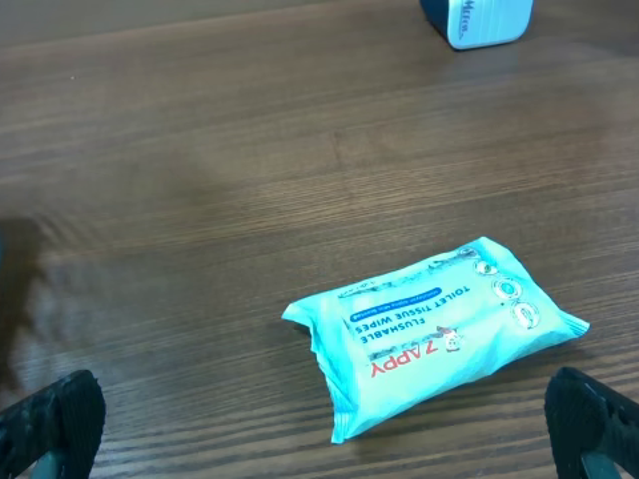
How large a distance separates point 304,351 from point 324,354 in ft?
0.10

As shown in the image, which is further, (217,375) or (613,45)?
(613,45)

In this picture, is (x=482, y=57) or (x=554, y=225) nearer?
(x=554, y=225)

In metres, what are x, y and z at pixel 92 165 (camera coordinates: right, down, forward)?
(-0.191, -0.062, 0.365)

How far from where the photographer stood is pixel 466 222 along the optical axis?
0.29 metres

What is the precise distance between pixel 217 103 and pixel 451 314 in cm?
31.0

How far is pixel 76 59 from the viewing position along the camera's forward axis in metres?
0.50

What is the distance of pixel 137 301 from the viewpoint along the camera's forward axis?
0.27 meters

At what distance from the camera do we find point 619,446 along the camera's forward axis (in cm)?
6.9

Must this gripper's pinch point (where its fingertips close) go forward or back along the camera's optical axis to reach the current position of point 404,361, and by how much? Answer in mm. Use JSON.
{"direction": "forward", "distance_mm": 99}

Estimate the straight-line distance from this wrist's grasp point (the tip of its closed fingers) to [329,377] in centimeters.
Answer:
11.0

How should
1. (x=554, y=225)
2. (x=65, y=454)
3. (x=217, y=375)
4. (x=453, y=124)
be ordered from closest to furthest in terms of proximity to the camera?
1. (x=65, y=454)
2. (x=217, y=375)
3. (x=554, y=225)
4. (x=453, y=124)

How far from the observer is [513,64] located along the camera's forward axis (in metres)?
0.42

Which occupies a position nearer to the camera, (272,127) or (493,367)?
(493,367)

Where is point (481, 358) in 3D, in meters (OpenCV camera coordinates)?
(0.075, 0.055, 0.199)

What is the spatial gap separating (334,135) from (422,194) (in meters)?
0.10

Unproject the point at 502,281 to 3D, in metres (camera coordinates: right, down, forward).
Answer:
(0.093, 0.021, 0.218)

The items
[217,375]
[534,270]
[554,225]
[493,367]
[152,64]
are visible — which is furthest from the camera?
[152,64]

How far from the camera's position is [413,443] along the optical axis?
8.01 inches

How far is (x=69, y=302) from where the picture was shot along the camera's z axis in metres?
0.28

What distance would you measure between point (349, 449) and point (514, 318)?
0.10 metres

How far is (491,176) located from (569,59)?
202mm

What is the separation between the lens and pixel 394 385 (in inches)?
7.44

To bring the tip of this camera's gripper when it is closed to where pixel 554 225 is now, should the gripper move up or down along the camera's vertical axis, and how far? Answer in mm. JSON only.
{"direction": "up", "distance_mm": 43}

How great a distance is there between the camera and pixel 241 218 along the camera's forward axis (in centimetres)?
31.1

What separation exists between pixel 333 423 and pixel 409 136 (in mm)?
238

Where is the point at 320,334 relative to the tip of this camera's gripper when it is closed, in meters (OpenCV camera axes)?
(0.000, 0.014, 0.122)
